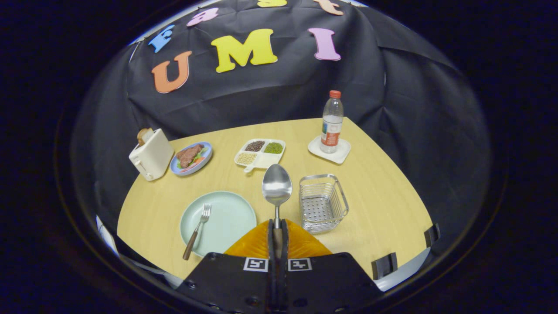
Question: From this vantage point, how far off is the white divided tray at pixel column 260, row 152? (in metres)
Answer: 0.47

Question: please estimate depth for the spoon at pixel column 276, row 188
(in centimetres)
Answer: 17

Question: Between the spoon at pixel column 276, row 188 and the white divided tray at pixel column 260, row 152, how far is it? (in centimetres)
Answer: 31

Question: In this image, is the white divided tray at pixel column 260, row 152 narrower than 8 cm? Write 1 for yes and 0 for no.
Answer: 0

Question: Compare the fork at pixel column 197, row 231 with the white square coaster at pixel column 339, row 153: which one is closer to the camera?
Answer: fork

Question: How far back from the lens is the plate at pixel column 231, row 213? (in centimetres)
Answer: 30

